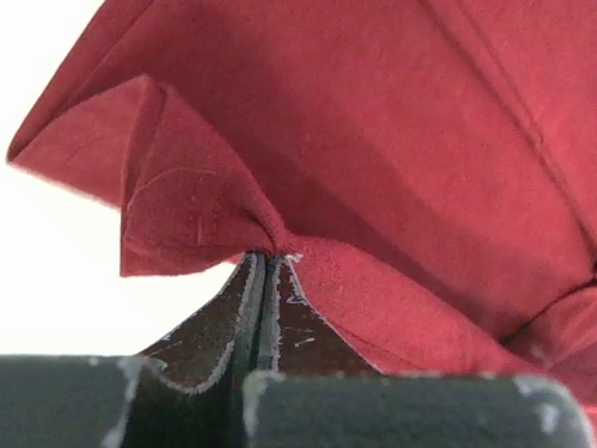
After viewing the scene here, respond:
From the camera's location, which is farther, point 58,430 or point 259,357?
point 259,357

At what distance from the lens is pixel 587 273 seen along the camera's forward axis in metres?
0.369

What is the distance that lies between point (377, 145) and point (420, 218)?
2.32 inches

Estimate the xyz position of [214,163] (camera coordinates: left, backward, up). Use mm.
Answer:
(27, -173, 19)

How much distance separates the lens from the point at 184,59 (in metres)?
0.190

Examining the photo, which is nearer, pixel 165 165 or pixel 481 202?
pixel 165 165

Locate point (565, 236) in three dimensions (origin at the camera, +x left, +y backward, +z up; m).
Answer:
(-0.161, -0.332, -0.007)

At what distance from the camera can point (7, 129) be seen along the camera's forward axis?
0.189 m

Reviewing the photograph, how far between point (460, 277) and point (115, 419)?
31.3 centimetres

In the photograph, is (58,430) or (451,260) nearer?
(58,430)

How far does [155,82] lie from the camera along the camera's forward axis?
0.183 meters

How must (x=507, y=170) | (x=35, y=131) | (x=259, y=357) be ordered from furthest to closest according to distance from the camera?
1. (x=507, y=170)
2. (x=35, y=131)
3. (x=259, y=357)

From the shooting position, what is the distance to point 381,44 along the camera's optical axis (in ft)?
0.685

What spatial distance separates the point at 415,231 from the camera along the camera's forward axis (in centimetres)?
28.7

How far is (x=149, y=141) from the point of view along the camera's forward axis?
0.180m

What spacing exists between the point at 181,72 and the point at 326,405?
17.7 centimetres

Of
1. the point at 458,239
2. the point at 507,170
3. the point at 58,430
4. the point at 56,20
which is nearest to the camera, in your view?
the point at 58,430

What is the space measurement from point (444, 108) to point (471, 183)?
0.053 m

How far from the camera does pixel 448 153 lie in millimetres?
258

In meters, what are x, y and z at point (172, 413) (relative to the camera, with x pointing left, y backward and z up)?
(0.010, -0.044, -0.015)

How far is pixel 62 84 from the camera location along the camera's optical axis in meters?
0.183

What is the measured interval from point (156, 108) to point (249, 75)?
0.129 ft

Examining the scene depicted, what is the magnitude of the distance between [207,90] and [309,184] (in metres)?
0.067
